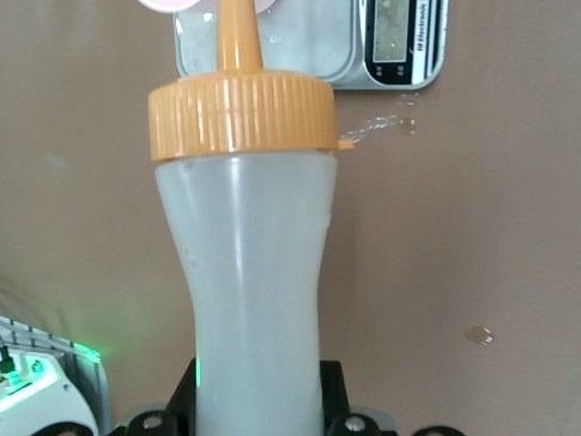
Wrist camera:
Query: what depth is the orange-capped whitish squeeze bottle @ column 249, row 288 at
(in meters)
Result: About 0.101 m.
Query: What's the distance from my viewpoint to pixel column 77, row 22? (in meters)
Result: That's 0.445 m.
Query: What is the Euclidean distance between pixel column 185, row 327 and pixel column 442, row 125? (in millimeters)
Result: I'd say 321 mm.
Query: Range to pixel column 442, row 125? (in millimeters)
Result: About 318 mm.
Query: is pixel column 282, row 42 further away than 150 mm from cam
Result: yes
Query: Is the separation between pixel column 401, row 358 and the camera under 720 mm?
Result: yes
